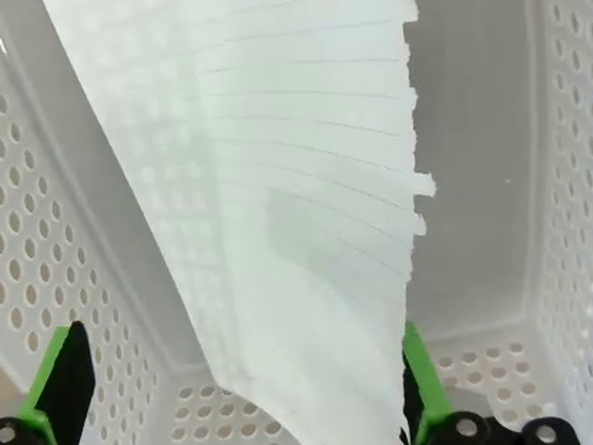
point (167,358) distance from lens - 25.7 cm
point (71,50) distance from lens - 16.1 cm
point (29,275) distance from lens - 16.8 cm
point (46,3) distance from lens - 15.0 cm
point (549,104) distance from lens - 17.1 cm
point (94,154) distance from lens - 18.7 cm
